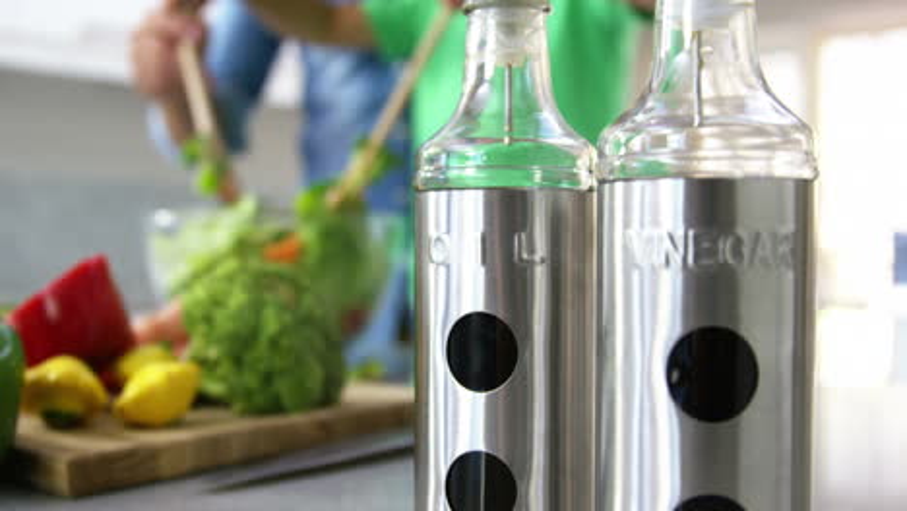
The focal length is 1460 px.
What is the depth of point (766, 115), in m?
0.78
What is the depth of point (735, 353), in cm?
77.0
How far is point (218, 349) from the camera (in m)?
1.27
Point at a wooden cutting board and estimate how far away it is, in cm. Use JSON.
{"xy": [194, 442], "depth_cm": 116.2}
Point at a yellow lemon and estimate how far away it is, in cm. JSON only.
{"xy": [62, 391], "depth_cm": 117.1}
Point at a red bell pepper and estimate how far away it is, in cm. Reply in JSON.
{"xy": [76, 318], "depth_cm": 129.0}
